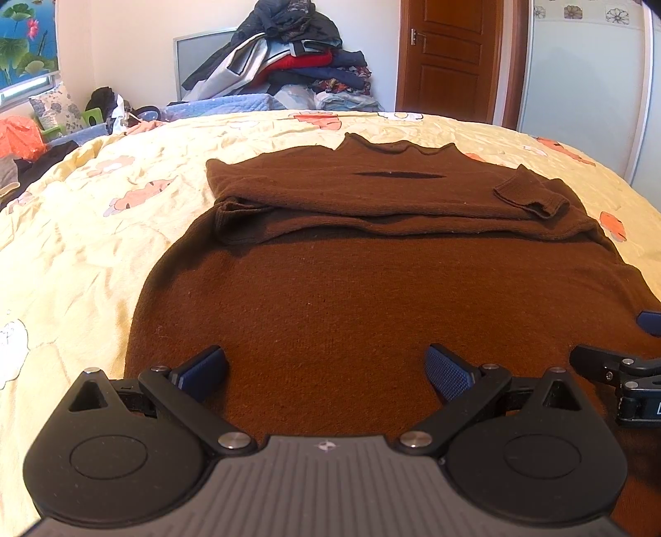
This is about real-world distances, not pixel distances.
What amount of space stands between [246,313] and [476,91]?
2.632 meters

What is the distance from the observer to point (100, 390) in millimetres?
70

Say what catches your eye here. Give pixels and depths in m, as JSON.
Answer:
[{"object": "brown knit sweater", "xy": [351, 289], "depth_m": 0.178}, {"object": "yellow patterned bedspread", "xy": [82, 231], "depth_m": 0.239}]

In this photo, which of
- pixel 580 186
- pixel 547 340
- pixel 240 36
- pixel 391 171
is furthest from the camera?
pixel 240 36

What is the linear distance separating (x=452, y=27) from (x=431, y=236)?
248.1cm

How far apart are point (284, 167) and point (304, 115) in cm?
34.7

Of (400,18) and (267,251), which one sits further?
(400,18)

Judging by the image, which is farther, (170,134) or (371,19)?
(371,19)

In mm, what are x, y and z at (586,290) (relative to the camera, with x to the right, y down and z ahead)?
(203, 13, 178)

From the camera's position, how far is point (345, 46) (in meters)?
1.805

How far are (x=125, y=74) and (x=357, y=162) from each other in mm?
2876

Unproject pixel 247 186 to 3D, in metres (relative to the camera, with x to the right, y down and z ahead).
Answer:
(-0.058, -0.063, 0.213)

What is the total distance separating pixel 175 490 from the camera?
0.040 metres

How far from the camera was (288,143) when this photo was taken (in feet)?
1.363

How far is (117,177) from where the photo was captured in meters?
0.347

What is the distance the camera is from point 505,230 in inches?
9.11

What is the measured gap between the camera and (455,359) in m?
0.112

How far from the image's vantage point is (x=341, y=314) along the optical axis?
0.163 metres
